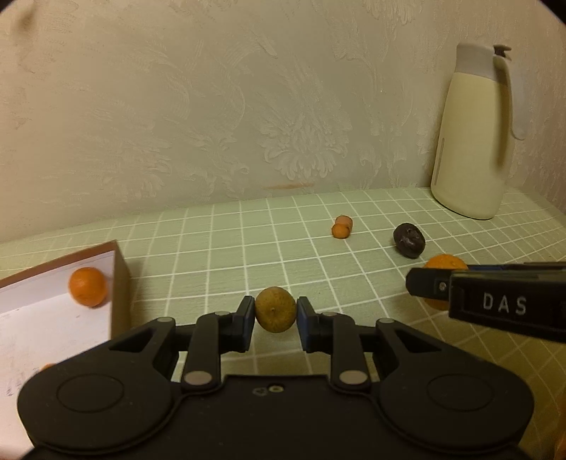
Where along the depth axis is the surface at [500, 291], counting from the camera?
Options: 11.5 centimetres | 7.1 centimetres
7.1 centimetres
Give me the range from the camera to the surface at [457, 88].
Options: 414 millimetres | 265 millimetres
265 millimetres
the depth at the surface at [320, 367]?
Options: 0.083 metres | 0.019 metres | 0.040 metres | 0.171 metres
0.171 metres
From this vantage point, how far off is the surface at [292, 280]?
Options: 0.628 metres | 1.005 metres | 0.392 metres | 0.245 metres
0.245 metres
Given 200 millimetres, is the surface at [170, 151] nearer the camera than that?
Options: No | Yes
No
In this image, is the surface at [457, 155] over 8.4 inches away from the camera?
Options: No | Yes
Yes
